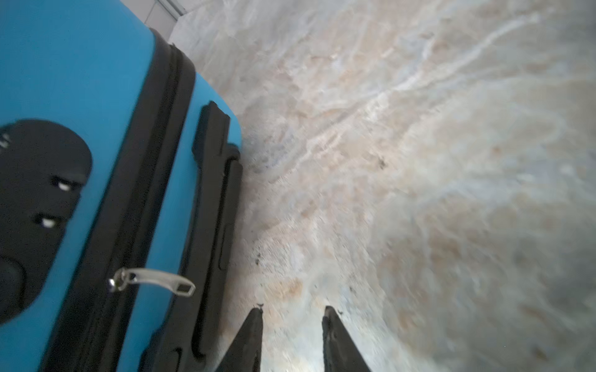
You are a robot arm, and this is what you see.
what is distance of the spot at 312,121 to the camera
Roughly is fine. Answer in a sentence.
The photo places the spot at 312,121 at a depth of 218 mm.
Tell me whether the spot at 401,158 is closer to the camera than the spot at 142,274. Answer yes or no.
No.
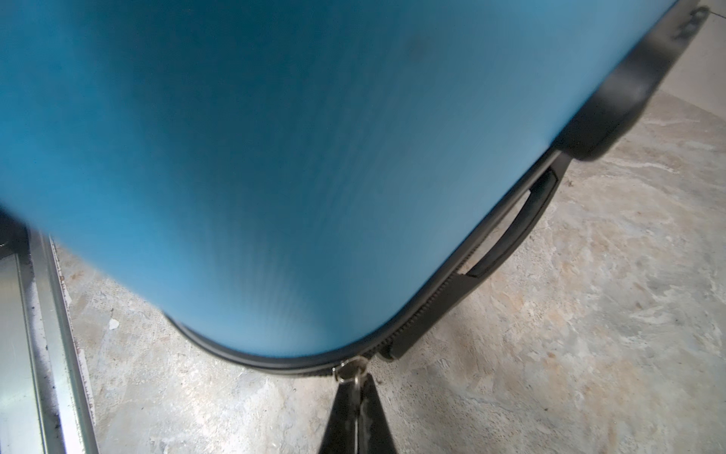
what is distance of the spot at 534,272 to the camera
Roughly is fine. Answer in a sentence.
The photo places the spot at 534,272 at a depth of 219 mm.
